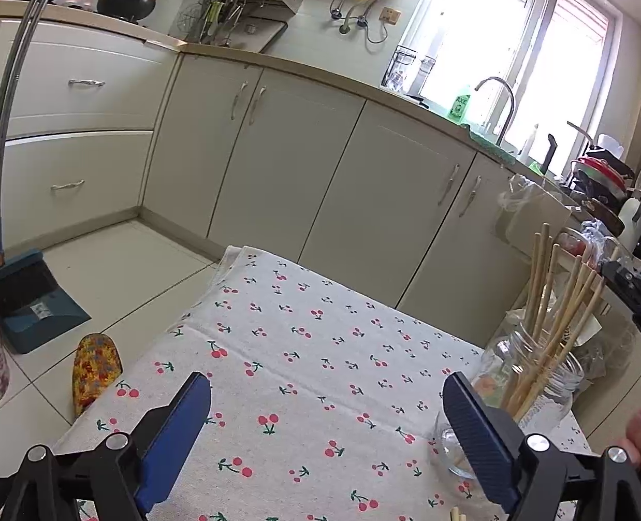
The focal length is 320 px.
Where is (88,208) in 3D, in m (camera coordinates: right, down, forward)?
(-0.846, -0.211, 0.933)

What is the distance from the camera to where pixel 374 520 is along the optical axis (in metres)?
0.14

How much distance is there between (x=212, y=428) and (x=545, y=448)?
0.17 metres

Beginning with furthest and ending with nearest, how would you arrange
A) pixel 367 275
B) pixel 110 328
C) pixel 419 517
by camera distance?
pixel 367 275 → pixel 110 328 → pixel 419 517

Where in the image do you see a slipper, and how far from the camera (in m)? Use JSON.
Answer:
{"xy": [97, 367], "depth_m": 0.450}

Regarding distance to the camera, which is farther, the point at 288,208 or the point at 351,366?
the point at 288,208

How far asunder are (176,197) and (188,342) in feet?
3.63

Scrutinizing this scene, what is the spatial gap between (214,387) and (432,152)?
91.0cm

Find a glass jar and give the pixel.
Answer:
(529, 382)

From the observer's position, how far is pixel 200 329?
234 mm

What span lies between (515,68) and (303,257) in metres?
1.48

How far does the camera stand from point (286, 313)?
0.30m

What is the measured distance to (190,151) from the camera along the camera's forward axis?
42.87 inches

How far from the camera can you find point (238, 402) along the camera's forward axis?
0.19 m

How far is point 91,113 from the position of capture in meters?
0.75

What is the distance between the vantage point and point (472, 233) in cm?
91.5

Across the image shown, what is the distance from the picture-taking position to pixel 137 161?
1.08m

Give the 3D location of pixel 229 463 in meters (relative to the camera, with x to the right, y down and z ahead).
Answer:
(-0.051, 0.110, 0.145)

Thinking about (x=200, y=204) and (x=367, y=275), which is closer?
(x=367, y=275)

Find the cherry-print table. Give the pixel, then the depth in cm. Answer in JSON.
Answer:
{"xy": [307, 367], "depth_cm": 24.8}

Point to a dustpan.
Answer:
(32, 305)
